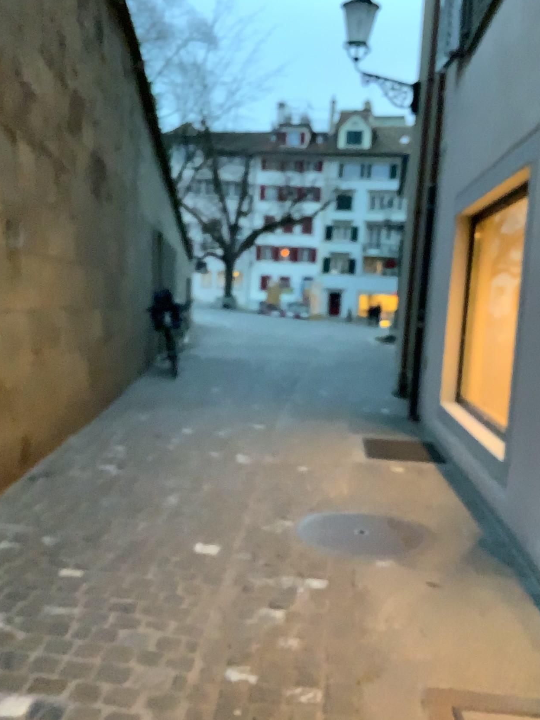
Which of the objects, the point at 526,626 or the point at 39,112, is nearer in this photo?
the point at 526,626

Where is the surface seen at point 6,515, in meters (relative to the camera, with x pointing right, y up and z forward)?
(-1.30, -0.77, 3.51)

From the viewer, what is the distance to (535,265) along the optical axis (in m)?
3.54

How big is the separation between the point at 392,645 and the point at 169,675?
803mm

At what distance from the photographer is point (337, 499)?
425cm

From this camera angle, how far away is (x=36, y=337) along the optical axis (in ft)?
14.3

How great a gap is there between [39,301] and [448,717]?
334 cm

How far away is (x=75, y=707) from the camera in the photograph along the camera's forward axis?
6.81 ft

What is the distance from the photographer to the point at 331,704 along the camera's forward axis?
216 cm

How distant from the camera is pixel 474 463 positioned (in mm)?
4611

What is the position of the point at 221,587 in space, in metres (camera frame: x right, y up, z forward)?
(-0.20, -0.95, 2.95)

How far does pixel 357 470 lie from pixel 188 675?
2.71 m

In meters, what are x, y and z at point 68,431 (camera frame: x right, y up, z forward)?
(-1.42, -0.50, 4.98)

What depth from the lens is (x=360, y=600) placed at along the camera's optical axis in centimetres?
290

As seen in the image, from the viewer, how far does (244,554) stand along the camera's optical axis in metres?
3.32

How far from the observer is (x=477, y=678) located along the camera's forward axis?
7.64 ft

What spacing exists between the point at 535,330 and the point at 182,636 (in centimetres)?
222

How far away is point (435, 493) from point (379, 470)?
0.50 meters

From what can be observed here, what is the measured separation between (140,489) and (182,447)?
0.89m
